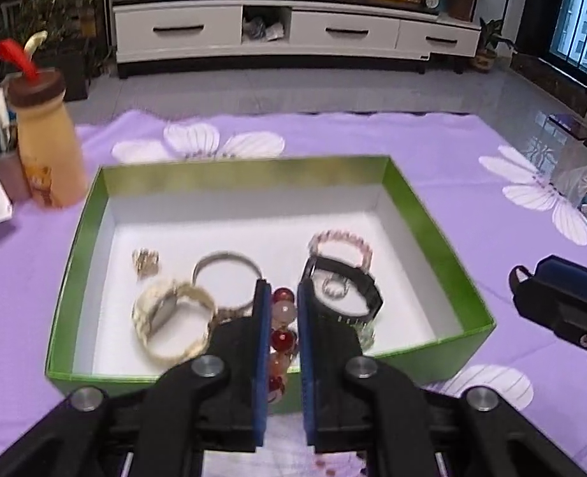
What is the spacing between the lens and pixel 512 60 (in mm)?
2461

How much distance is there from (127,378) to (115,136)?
1.277 feet

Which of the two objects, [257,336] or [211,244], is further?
[211,244]

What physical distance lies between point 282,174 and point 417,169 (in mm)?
221

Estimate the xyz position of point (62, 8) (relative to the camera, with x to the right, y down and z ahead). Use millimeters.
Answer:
(-1092, -1045, 1364)

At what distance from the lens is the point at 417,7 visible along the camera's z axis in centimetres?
182.3

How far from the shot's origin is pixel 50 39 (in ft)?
4.665

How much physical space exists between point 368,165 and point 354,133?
7.53 inches

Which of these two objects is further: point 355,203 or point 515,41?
point 515,41

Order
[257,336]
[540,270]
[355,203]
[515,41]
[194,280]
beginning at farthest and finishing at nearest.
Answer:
1. [515,41]
2. [355,203]
3. [194,280]
4. [540,270]
5. [257,336]

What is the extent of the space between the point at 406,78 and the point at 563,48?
161.1cm

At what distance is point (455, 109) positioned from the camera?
1.782 meters

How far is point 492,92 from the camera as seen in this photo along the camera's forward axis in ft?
6.738

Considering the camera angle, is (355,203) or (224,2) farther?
(224,2)

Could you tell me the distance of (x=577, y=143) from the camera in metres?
1.730

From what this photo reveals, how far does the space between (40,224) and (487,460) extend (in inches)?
16.63

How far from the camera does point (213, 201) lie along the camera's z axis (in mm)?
364

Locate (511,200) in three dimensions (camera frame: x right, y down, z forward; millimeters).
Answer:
(291, -43, 464)

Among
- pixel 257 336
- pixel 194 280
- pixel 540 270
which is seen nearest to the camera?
pixel 257 336

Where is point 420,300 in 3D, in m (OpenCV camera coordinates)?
(0.111, 0.056, 0.329)

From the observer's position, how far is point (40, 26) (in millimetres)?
1360

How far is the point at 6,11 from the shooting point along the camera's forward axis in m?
2.340

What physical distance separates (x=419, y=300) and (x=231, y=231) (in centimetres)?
18.7
